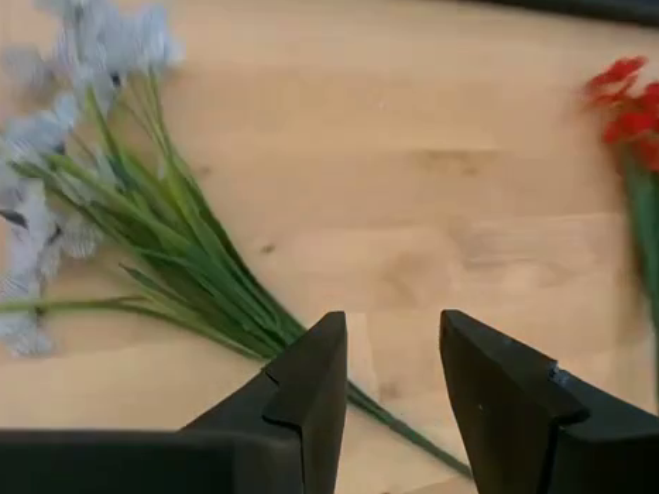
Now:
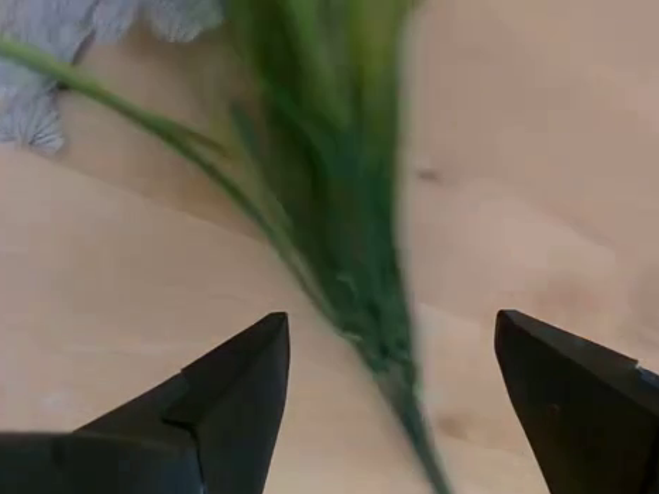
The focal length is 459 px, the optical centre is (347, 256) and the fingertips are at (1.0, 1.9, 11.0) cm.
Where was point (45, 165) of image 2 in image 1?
[49, 359]
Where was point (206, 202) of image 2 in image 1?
[153, 333]
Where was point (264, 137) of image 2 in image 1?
[161, 278]
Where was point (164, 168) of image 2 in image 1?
[117, 326]
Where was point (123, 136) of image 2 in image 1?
[84, 320]
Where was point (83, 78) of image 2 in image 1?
[48, 300]
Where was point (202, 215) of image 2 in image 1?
[153, 341]
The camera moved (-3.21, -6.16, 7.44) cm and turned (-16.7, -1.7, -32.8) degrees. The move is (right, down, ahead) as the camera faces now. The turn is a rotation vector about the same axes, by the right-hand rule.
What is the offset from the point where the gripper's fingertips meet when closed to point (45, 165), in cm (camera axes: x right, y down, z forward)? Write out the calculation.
In image 1: (49, 359)
Lens distortion: small
Corrected for the turn = (49, 359) rotated by (16.7, 1.7, 32.8) degrees = (88, 55)
Disparity in y = 55 - 165 = -110 px
Pixels from centre = 55 - 256 = -201 px
Depth = (focal length * move down - pixels from centre * move ahead) / disparity = (459 * (-6.16) - (-201) * 7.44) / (-110) = (-2827.44 - (-1495.44)) / (-110) = -1332 / (-110) = 12.1 cm
Right of the camera = (x - centre x) * depth / focal length = (45 - 347) * 12.1 / 459 = -8.0 cm
Down from the camera = (y - centre y) * depth / focal length = (165 - 256) * 12.1 / 459 = -2.4 cm
From the fingertips = (right, down, depth) - fingertips = (-8.0, -2.4, 12.1) - (1.0, 1.9, 11.0) = (-9.0, -4.3, 1.1) cm
Is that point where the fingertips would close? no
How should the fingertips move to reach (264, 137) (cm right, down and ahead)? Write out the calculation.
In image 1: (161, 278)
Lens distortion: small
Corrected for the turn = (161, 278) rotated by (16.7, 1.7, 32.8) degrees = (222, 42)
Disparity in y = 42 - 137 = -95 px
Pixels from centre = 42 - 256 = -214 px
Depth = (focal length * move down - pixels from centre * move ahead) / disparity = (459 * (-6.16) - (-214) * 7.44) / (-95) = (-2827.44 - (-1592.16)) / (-95) = -1235.28 / (-95) = 13.0 cm
Right of the camera = (x - centre x) * depth / focal length = (264 - 347) * 13.0 / 459 = -2.4 cm
Down from the camera = (y - centre y) * depth / focal length = (137 - 256) * 13.0 / 459 = -3.4 cm
From the fingertips = (right, down, depth) - fingertips = (-2.4, -3.4, 13.0) - (1.0, 1.9, 11.0) = (-3.4, -5.3, 2.0) cm
Is that point where the fingertips would close? no
